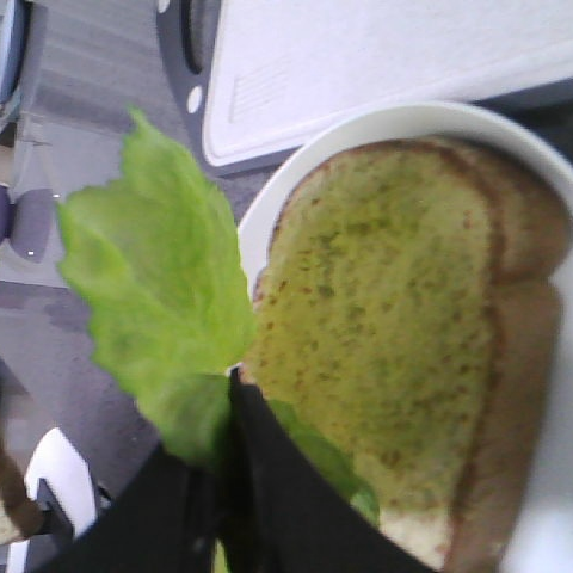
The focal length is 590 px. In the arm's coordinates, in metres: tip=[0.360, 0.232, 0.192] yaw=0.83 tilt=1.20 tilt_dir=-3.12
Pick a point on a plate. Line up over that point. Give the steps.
Plate: at (555, 531)
Spot straight below the gripper: (429, 444)
Gap right in the image: about 0.015 m
Gap up in the image: about -0.019 m
Image right, in the arm's axes = (cos(yaw), sin(yaw)) = (cos(0.83), sin(0.83)) = (0.675, 0.738)
Image up, in the arm's axes = (-sin(yaw), cos(yaw)) = (-0.738, 0.675)
Move = gap right * image right + gap up * image up = 0.015 * (0.675, 0.738) + (-0.019) * (-0.738, 0.675) = (0.024, -0.002) m
Target = tip + move = (0.360, 0.232) + (0.024, -0.002) = (0.384, 0.230) m
Distance to move = sqrt(0.024^2 + (-0.002)^2) = 0.024 m
Already lined up (within 0.02 m)? 0.024 >= 0.02, so no
